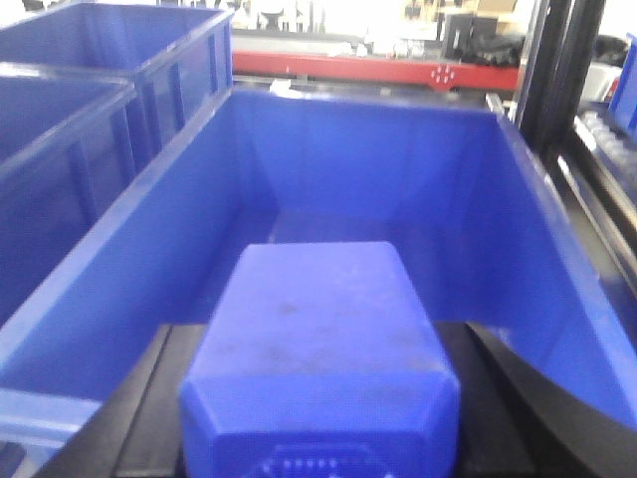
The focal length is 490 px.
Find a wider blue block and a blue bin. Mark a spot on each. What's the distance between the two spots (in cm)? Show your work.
Wider blue block: at (321, 375), depth ~ 6.9 cm
Blue bin: at (441, 183), depth ~ 65.1 cm
Gap in the image plane ~ 17.7 cm
Depth gap = 65.1 - 6.9 = 58.2 cm
Total distance = sqrt(gap in the image plane**2 + depth gap**2) = sqrt(17.7**2 + 58.2**2) = 60.8 cm
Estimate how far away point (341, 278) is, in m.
0.10
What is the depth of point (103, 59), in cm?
104.9
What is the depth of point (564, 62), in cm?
85.5
